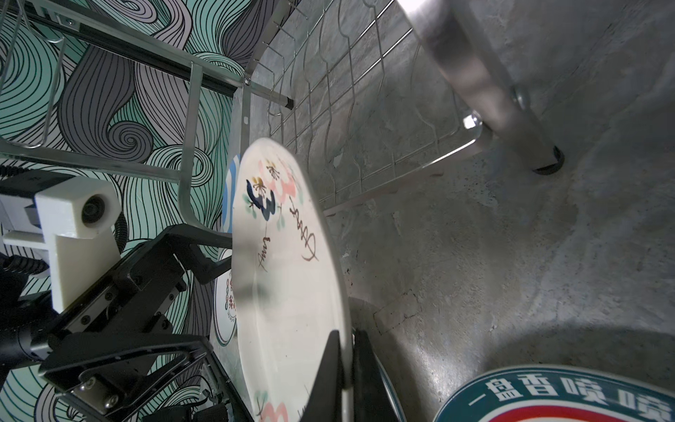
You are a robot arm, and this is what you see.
> Could you estimate how far point 405,63 is from the camera?
23.3cm
> Give me the difference in range between point 89,123 and point 270,227, the first being farther.
41.0cm
> what is distance of point 293,376 to the camera
14.5cm
> If I'm looking through this camera, how far away is point 579,285?
12.7cm
> Distance of point 487,341 from the lens?
15.7cm
> For this image, determine the depth of point 555,371.
11.4cm
> Can you estimate how far point 270,227 is from point 293,376?
9.0cm
